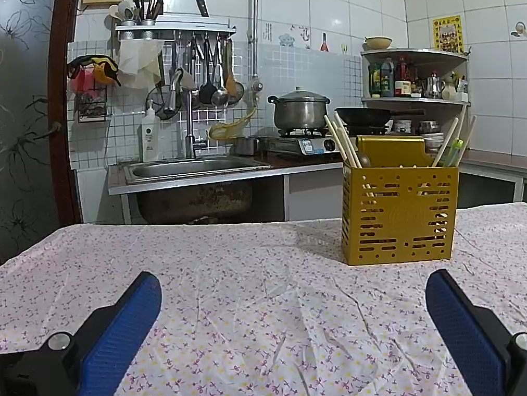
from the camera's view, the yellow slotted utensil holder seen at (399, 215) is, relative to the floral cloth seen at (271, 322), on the right.
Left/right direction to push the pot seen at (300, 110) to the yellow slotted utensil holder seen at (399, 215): right.
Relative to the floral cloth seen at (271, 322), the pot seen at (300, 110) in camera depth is farther.
